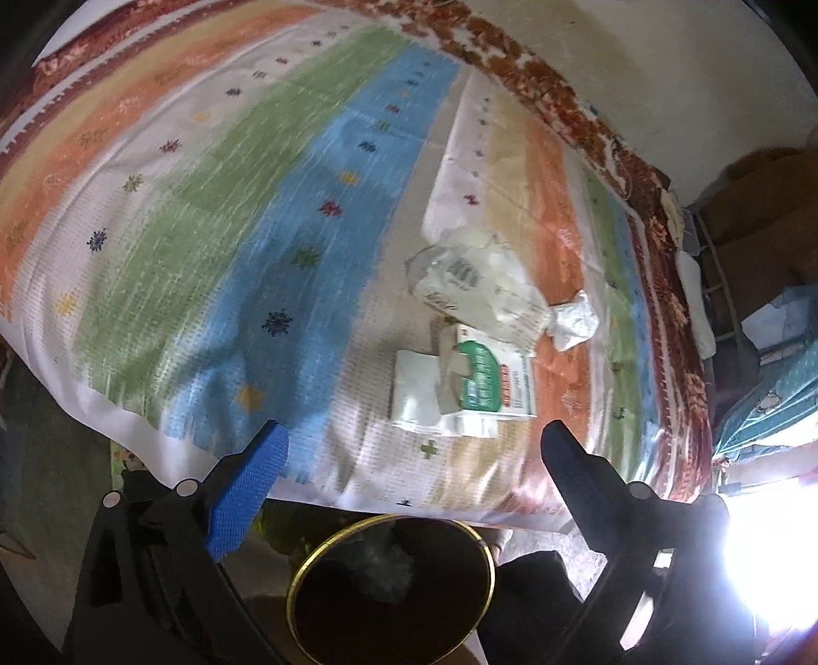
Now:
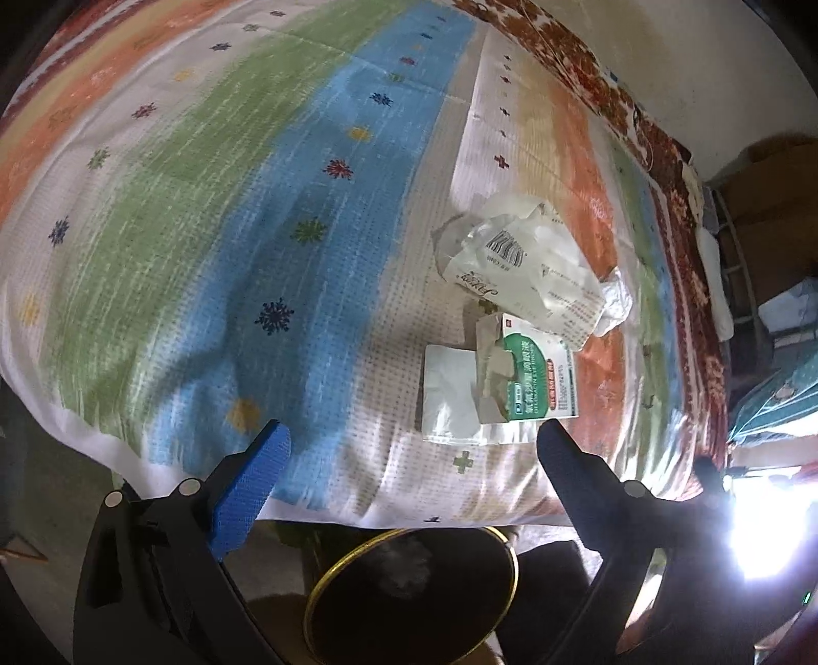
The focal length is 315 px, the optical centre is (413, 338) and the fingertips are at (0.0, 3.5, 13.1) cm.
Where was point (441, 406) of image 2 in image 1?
[408, 398]
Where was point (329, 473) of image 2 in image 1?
[315, 449]
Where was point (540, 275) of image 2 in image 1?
[493, 293]
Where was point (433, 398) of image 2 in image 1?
[402, 392]
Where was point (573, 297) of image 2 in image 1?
[521, 311]
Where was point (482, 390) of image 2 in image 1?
[443, 386]
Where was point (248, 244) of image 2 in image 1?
[258, 266]
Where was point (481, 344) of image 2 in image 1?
[443, 350]
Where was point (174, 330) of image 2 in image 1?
[196, 328]
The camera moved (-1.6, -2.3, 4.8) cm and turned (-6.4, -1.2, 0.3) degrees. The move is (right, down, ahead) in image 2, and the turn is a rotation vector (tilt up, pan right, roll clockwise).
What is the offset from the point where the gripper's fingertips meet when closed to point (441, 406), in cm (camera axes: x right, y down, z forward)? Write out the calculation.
Same point in image 1: (408, 398)
Lens distortion: small
With the camera's turn undone = (408, 398) rotated by (6.4, 1.2, -0.3) degrees = (415, 362)
Disparity in y = 362 - 406 = -44 px
Pixels from centre = 362 - 338 = 24 px
Depth = (focal length * move down - pixels from centre * move ahead) / disparity = (315 * (-2.3) - 24 * 4.8) / (-44) = (-724.5 - 115.2) / (-44) = -839.7 / (-44) = 19.1 cm
Right of the camera = (x - centre x) * depth / focal length = (441 - 413) * 19.1 / 315 = 1.7 cm
Down from the camera = (y - centre y) * depth / focal length = (406 - 338) * 19.1 / 315 = 4.1 cm
Offset = (right, down, depth) - fingertips = (1.7, 4.1, 19.1) - (0.0, 3.5, 13.1) = (1.7, 0.6, 6.0) cm
Would the fingertips close on that exact spot? no
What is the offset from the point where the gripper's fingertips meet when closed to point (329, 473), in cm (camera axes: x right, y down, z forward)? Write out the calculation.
Same point in image 1: (315, 449)
Lens distortion: small
With the camera's turn undone = (315, 449) rotated by (6.4, 1.2, -0.3) degrees = (326, 411)
Disparity in y = 411 - 473 = -62 px
Pixels from centre = 411 - 338 = 73 px
Depth = (focal length * move down - pixels from centre * move ahead) / disparity = (315 * (-2.3) - 73 * 4.8) / (-62) = (-724.5 - 350.4) / (-62) = -1074.9 / (-62) = 17.3 cm
Right of the camera ≈ -5.1 cm
Down from the camera ≈ 8.2 cm
Offset = (right, down, depth) - fingertips = (-5.1, 8.2, 17.3) - (0.0, 3.5, 13.1) = (-5.1, 4.7, 4.2) cm
Would the fingertips close on that exact spot? no
